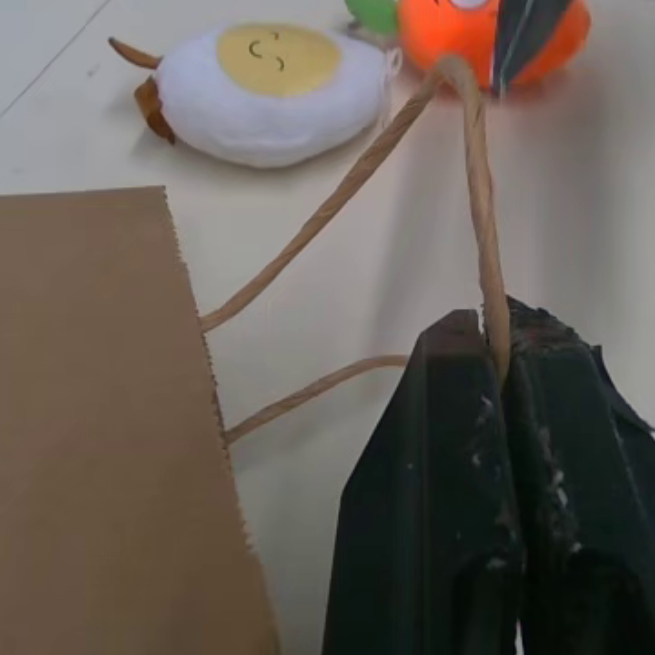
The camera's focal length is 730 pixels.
If the goal is to get the carrot at (481, 19) nearer the photo's vertical midline, should I tap its right or left side?
Answer: right
Rotate this picture by 180°. Which side is the carrot at (481, 19) on relative to the egg at (266, 88), right or left?
Answer: left
